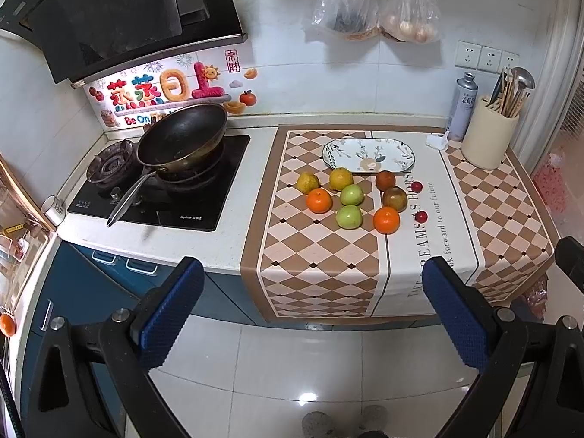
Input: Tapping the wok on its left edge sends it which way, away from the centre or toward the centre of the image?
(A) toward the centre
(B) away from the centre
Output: (A) toward the centre
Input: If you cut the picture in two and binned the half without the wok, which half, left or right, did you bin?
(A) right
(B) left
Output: (A) right
